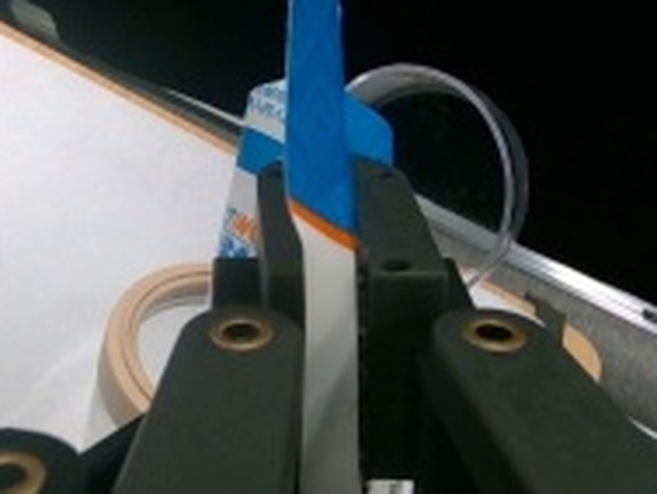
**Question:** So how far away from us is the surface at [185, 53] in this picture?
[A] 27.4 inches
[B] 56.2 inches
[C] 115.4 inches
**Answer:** B

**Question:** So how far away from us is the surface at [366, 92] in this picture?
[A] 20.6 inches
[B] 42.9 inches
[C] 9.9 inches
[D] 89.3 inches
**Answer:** C

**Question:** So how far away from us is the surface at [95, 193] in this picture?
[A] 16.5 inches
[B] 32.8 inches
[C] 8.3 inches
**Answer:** A

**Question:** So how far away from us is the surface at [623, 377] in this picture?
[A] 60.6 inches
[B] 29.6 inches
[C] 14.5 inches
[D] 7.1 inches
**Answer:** A

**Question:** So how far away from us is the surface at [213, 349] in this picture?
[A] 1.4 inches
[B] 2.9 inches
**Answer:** B

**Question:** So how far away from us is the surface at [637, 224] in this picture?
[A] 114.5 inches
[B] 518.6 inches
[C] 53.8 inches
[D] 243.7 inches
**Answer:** C

